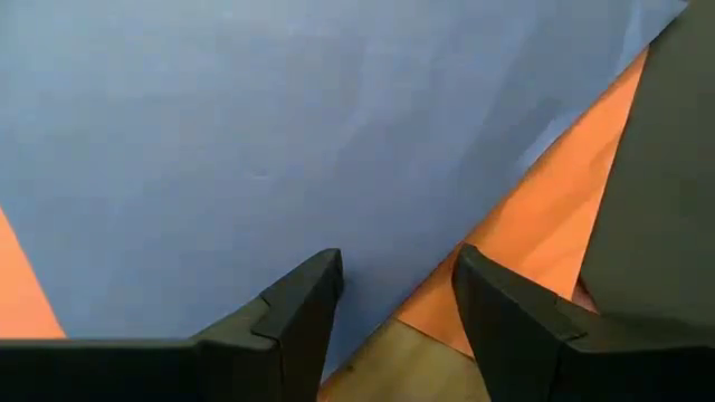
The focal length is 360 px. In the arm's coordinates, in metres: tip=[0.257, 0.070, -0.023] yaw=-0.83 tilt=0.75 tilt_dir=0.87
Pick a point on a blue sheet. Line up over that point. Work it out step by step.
Blue sheet: at (239, 134)
Where the gripper would land: (393, 268)
Offset right in the picture ≈ -0.052 m
Offset up in the picture ≈ 0.046 m
Picture right, in the arm's axes = (cos(yaw), sin(yaw)) = (cos(-0.83), sin(-0.83)) = (0.675, -0.738)
Picture up, in the arm's axes = (-sin(yaw), cos(yaw)) = (0.738, 0.675)
Move = offset right × picture right + offset up × picture up = -0.052 × (0.675, -0.738) + 0.046 × (0.738, 0.675) = (-0.001, 0.069) m
Target = tip + move = (0.257, 0.070) + (-0.001, 0.069) = (0.256, 0.139) m
Distance to move = √((-0.001)² + 0.069²) = 0.069 m
Lined up to begin with (within 0.02 m)? 0.069 ≥ 0.02, so no
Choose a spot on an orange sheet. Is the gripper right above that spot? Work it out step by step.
Orange sheet: at (532, 233)
Where the gripper would land: (393, 268)
Offset right in the picture ≈ 0.042 m
Offset up in the picture ≈ 0.009 m
Picture right, in the arm's axes = (cos(yaw), sin(yaw)) = (cos(-0.83), sin(-0.83)) = (0.675, -0.738)
Picture up, in the arm's axes = (-sin(yaw), cos(yaw)) = (0.738, 0.675)
Move = offset right × picture right + offset up × picture up = 0.042 × (0.675, -0.738) + 0.009 × (0.738, 0.675) = (0.035, -0.025) m
Target = tip + move = (0.257, 0.070) + (0.035, -0.025) = (0.292, 0.045) m
Distance to move = √(0.035² + (-0.025)²) = 0.043 m
Lined up (within 0.02 m)? 0.043 ≥ 0.02, so no
